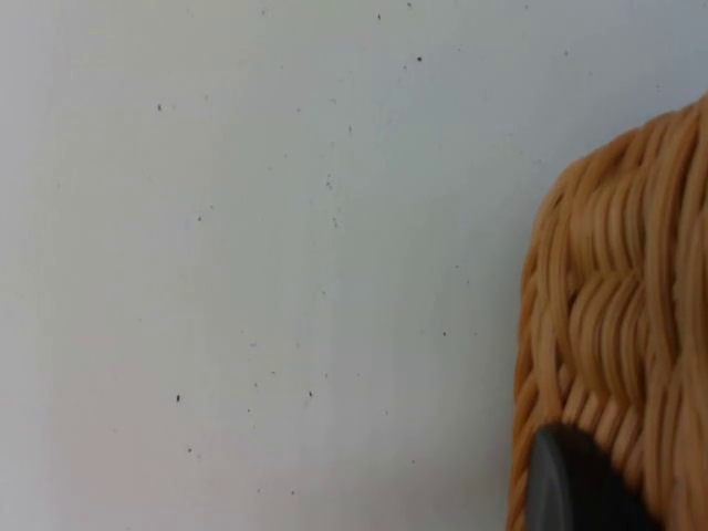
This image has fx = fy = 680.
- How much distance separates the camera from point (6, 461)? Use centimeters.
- 15.5 cm.
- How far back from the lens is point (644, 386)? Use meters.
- 0.116 m.
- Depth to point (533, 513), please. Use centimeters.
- 11.5 cm.
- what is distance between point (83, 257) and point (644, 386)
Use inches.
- 4.8 in.
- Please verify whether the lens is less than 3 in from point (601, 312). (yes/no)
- No.
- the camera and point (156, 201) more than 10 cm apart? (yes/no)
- Yes.
